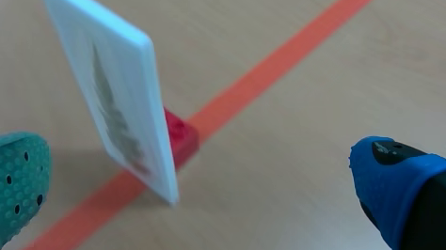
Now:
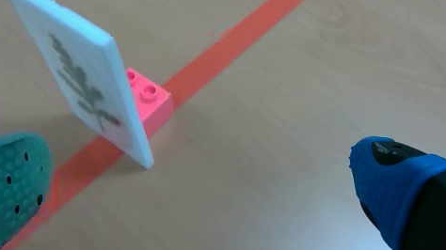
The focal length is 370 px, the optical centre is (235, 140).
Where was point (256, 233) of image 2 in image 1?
[309, 237]
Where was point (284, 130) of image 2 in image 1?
[333, 140]
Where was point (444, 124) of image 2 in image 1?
out of view
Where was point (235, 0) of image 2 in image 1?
[283, 20]
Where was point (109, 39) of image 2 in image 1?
moved
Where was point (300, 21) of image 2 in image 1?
[345, 38]
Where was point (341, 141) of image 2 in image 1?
hidden
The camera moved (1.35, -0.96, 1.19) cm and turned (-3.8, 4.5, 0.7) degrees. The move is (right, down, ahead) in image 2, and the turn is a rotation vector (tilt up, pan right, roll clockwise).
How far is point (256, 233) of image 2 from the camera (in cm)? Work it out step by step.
Same point in image 1: (309, 237)
Lens distortion: small
Corrected for the turn = (309, 237) rotated by (3.8, -4.5, -0.7) degrees = (279, 209)
Parallax in y = 209 - 233 = -24 px
Pixels from centre = 209 - 140 = 69 px
Depth = (focal length * move down - pixels from centre * move ahead) / parallax = (370 * (-0.96) - 69 * 1.19) / (-24) = (-355.2 - 82.11) / (-24) = -437.31 / (-24) = 18.2 cm
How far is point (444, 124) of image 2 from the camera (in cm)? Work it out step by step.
Same point in image 1: out of view, so can't triangulate
Depth ~ 22.3 cm
